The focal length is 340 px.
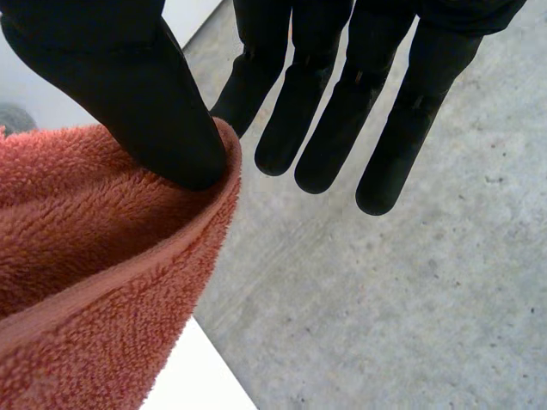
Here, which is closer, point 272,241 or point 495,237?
point 495,237

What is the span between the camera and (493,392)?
490 millimetres

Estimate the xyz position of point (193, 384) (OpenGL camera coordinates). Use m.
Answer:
(-0.131, -0.296, -0.554)

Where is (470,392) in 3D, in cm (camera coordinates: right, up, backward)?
(29.1, -27.7, -50.0)

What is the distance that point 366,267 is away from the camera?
593 millimetres

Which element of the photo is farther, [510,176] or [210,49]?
[210,49]

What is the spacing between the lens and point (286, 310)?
0.630 meters

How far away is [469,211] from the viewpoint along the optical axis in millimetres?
552

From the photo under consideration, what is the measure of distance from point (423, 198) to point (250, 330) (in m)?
0.398

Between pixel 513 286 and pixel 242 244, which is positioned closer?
pixel 513 286

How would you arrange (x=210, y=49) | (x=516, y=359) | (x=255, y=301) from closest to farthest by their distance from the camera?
(x=516, y=359), (x=255, y=301), (x=210, y=49)

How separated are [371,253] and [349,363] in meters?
0.187

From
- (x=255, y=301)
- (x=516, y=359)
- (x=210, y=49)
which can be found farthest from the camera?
(x=210, y=49)

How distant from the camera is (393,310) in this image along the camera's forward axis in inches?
22.13

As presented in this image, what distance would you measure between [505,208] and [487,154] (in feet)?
0.308

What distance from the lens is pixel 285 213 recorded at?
26.51 inches

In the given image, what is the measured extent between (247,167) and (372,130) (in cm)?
26.6

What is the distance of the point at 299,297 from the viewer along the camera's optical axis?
0.626 meters

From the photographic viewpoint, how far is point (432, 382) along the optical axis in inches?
20.50

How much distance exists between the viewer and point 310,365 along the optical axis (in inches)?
23.32

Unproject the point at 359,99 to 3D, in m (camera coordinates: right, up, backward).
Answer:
(0.033, 0.041, -0.130)

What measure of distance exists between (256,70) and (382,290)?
52.0 centimetres

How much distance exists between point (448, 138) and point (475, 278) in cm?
23.7
